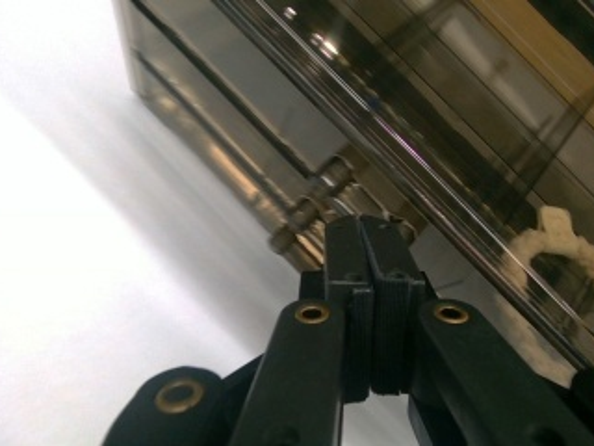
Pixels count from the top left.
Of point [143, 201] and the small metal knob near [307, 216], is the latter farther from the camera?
Nope.
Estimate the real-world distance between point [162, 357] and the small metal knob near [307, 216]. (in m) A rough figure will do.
About 0.09 m.
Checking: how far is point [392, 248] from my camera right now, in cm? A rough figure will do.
About 9 cm from the camera.
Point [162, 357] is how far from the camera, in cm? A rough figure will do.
Looks like 17 cm.
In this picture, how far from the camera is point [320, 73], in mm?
The depth is 89 mm.
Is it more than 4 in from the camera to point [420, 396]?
Nope.
